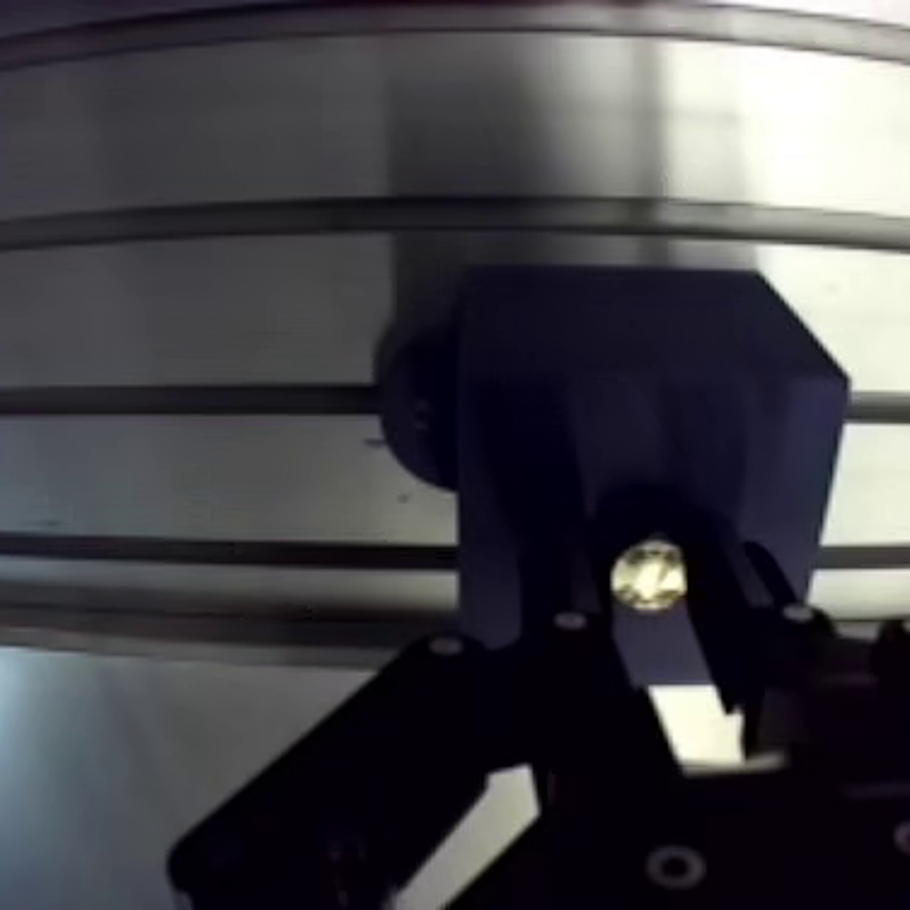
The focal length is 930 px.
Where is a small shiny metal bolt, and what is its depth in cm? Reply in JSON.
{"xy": [644, 574], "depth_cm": 17.5}
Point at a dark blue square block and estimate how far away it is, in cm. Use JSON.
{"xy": [620, 364], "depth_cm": 17.1}
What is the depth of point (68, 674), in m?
0.280
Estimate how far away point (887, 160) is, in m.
0.209
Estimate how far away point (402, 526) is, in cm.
26.2
